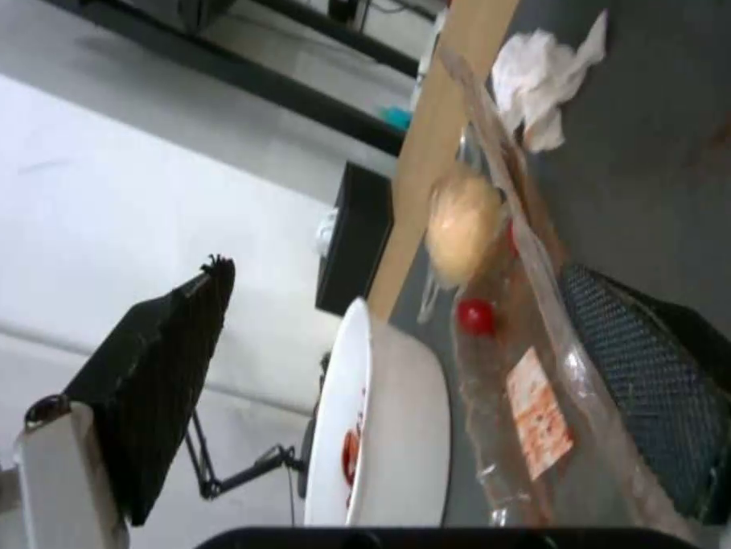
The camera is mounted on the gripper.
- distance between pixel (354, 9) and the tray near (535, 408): 178.0 centimeters
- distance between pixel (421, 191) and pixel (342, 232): 18.3 centimeters
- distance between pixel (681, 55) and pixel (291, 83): 76.8 centimeters
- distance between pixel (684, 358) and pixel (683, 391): 0.5 centimeters
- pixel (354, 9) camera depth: 174.6 centimeters
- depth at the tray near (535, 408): 25.8 centimeters
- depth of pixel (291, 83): 86.5 centimeters
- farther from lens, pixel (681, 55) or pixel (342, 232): Pixel (342, 232)
